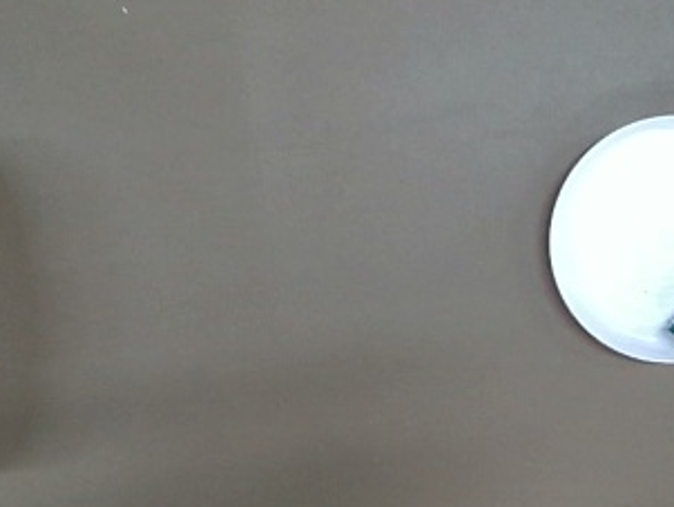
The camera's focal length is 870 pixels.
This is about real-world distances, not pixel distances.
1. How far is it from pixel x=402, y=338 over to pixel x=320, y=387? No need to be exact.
Around 0.07 m.
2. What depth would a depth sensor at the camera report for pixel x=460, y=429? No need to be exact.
Around 0.66 m.
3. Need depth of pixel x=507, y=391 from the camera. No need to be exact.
Around 0.66 m.
